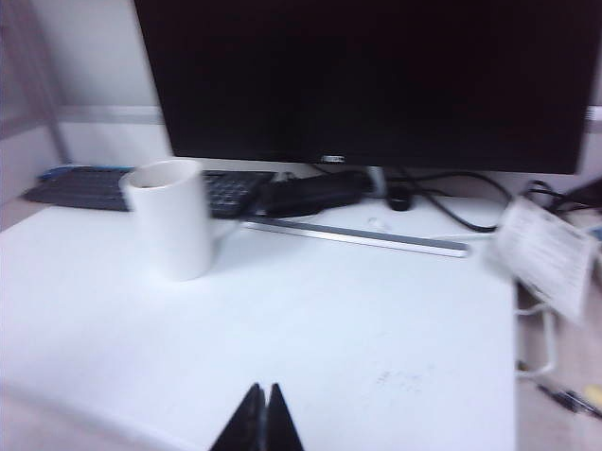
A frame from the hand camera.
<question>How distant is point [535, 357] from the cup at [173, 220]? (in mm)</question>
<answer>392 mm</answer>
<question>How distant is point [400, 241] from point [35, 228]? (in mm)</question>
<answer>557 mm</answer>
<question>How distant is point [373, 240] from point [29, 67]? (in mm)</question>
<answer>854 mm</answer>
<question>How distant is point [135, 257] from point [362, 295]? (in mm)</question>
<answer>308 mm</answer>
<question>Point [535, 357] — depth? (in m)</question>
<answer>0.417 m</answer>
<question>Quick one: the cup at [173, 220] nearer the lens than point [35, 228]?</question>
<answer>yes</answer>
